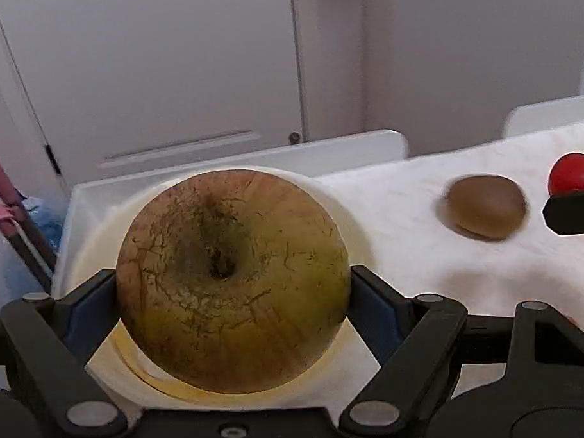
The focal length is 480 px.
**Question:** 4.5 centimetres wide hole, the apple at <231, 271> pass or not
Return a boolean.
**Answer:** False

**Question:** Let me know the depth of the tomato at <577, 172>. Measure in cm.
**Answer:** 18 centimetres from the camera.

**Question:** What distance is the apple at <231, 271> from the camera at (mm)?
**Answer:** Roughly 129 millimetres.

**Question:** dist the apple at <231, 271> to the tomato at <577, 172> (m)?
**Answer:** Roughly 0.17 metres.

